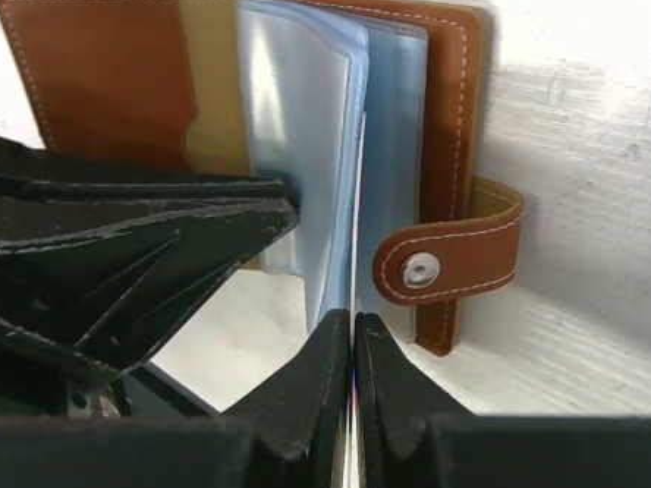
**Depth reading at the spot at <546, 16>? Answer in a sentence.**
It's roughly 4.7 inches from the lens.

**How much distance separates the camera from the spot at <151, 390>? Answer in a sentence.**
The depth is 16.0 inches.

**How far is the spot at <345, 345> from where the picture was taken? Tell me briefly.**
Close to 4.9 inches.

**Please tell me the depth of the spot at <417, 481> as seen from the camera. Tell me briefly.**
1.7 inches or so.

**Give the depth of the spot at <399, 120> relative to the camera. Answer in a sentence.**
Its depth is about 5.9 inches.

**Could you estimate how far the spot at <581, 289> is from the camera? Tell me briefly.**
5.6 inches or so.

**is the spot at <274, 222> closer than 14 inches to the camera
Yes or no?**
Yes

